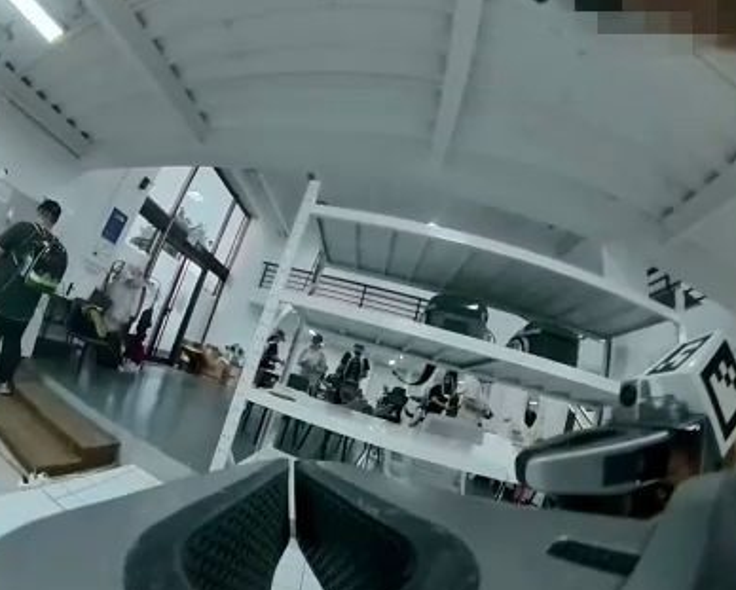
Q1. The spot at pixel (505, 181): less than 3 metres from camera? Answer yes or no.
A1. yes

Q2. The spot at pixel (202, 410) closer than 7 metres to the lens? Answer yes or no.
A2. yes

Q3. How do the spot at pixel (156, 82) and the spot at pixel (82, 442) compare, which is closer to the camera?
A3. spot at pixel (82, 442)

